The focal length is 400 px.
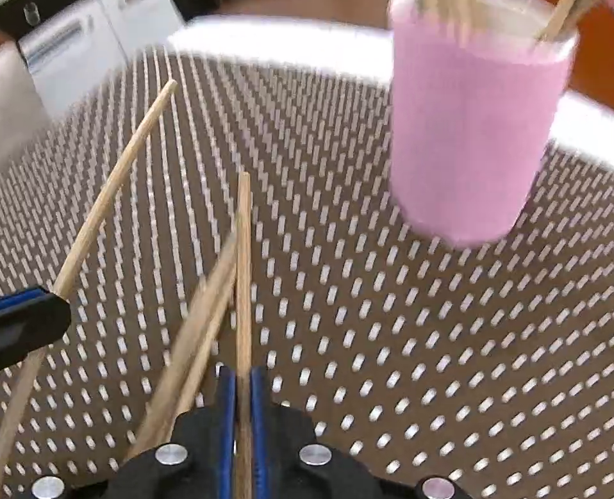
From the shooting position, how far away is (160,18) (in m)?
1.07

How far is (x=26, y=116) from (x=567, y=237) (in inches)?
36.06

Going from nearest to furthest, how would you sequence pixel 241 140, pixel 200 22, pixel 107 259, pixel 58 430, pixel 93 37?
pixel 58 430, pixel 107 259, pixel 241 140, pixel 200 22, pixel 93 37

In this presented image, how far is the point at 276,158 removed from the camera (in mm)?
244

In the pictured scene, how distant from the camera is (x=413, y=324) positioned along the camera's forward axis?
0.570 feet

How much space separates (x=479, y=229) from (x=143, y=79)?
322 millimetres

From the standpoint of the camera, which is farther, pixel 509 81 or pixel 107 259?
pixel 107 259

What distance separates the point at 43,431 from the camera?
5.95 inches

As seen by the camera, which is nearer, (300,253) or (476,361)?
(476,361)

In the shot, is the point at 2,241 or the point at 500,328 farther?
the point at 2,241

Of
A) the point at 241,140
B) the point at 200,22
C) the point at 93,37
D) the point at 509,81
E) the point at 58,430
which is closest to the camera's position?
the point at 509,81

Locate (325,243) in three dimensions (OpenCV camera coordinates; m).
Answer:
(0.009, -0.003, 0.203)

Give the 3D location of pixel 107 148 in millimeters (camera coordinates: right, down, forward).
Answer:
(-152, -82, 274)

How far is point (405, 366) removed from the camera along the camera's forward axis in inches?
6.41

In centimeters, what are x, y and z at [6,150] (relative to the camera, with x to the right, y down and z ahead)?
(-61.8, -22.6, 64.0)

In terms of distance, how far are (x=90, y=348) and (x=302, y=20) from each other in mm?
377

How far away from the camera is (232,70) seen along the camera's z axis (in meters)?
0.32

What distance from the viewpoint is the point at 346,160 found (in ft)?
0.78

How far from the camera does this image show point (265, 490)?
0.229ft

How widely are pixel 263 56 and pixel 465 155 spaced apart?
0.804ft

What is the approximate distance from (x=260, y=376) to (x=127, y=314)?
0.365 ft

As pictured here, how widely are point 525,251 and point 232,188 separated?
171mm

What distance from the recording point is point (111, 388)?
16.5 cm
